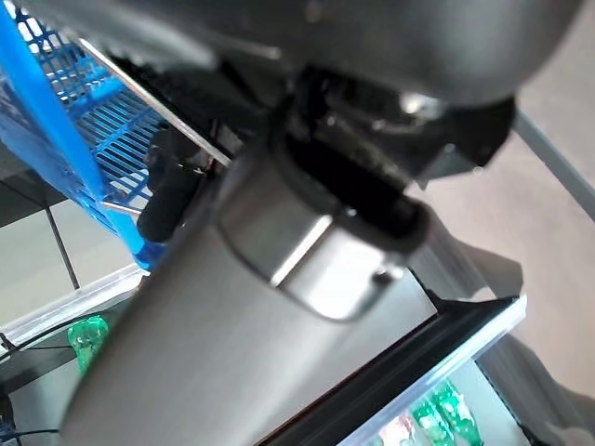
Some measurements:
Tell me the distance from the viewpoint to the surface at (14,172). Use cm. 58.4 cm
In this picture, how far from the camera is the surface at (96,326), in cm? 46.9 cm
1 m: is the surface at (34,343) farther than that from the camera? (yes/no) no
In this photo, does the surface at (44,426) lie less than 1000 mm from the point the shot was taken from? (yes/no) yes
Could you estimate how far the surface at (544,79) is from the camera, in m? 0.485 m
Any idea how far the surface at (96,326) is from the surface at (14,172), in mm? 408 mm
